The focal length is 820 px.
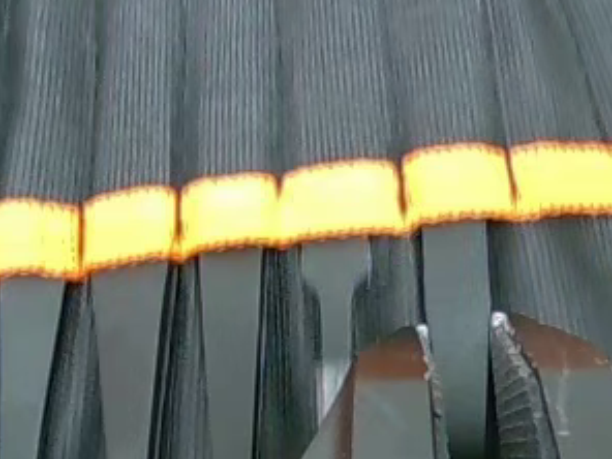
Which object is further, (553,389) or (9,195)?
(9,195)

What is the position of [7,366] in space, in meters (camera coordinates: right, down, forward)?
(-0.038, 0.018, 0.108)

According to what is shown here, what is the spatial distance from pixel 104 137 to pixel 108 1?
0.095ft

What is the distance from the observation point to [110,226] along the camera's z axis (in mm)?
119

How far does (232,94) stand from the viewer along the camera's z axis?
0.426ft

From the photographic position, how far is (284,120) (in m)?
0.127

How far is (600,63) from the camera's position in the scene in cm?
12.5

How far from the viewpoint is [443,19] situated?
13.0 cm

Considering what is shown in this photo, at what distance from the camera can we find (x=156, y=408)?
10.7 centimetres

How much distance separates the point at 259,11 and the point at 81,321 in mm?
59

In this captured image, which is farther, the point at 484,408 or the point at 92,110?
the point at 92,110

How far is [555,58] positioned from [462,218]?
0.033 metres

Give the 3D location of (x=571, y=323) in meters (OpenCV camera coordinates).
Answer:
(0.035, 0.013, 0.106)

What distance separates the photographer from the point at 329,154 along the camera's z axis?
12.1 centimetres

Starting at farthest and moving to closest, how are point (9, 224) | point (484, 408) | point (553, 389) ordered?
point (9, 224) → point (484, 408) → point (553, 389)

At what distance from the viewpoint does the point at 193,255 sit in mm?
116

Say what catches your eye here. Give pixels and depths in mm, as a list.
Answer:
- tweezers (455,290): 108 mm

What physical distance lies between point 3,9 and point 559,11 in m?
0.091
